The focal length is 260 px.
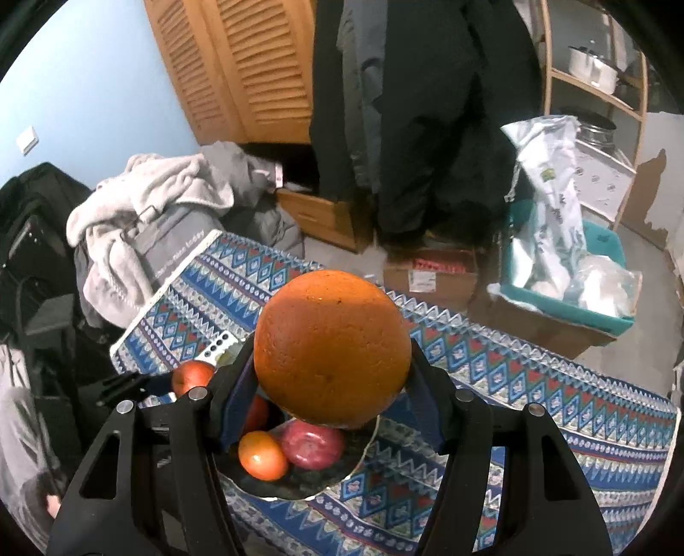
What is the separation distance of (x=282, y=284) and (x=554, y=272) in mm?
531

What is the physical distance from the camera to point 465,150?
45.0cm

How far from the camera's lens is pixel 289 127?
0.670 meters

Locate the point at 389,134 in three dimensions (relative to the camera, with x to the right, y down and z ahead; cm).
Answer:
(10.5, -25.3, 41.2)

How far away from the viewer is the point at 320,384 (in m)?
0.082

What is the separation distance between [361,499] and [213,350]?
1.060ft

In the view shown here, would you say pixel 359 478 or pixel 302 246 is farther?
pixel 302 246

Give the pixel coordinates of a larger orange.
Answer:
[331,347]

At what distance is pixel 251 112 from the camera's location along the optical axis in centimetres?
69.6

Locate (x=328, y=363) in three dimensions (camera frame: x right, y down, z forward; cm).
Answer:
(-0.1, 2.8, 8.2)

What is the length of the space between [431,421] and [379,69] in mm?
507

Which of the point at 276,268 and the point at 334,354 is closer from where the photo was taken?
the point at 334,354

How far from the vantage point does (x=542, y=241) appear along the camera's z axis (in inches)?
15.27

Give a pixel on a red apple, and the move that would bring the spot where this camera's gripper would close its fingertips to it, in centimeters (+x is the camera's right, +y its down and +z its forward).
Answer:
(312, 445), offset (-2.1, 14.5, 11.4)

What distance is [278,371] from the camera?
8.7cm

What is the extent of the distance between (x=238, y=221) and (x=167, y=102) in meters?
0.681

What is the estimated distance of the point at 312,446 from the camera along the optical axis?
24.3 centimetres

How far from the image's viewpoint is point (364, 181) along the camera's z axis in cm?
57.0

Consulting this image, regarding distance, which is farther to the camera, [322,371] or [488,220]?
[488,220]
